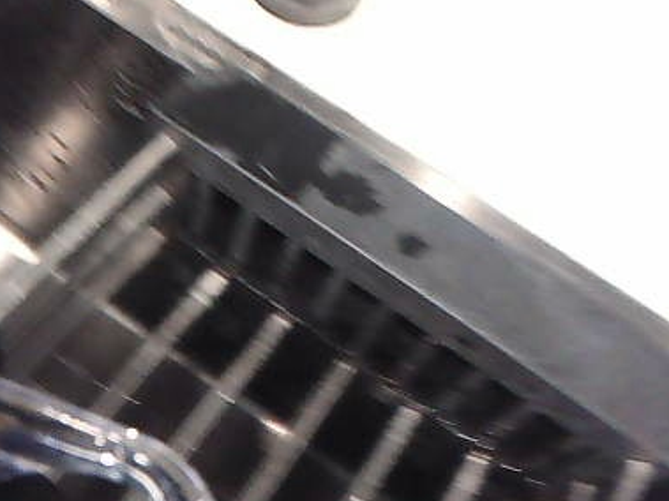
### Tell me which of pixel column 666, row 304 and pixel column 505, row 27 sits nearer to the lens. Answer in a sentence.
That's pixel column 666, row 304.

### Estimate, in the real 3D scene, the distance from pixel column 653, row 120 to pixel column 332, row 152. Answer in inches. Tell me briefly.
~5.8in

### What's the camera's distance to pixel column 551, row 69 in inches? Answer in a sentence.
The camera is 13.4in from pixel column 551, row 69.

### Find the depth of pixel column 332, row 152. Answer in inches. Tell me briefly.
Roughly 11.0in from the viewpoint.

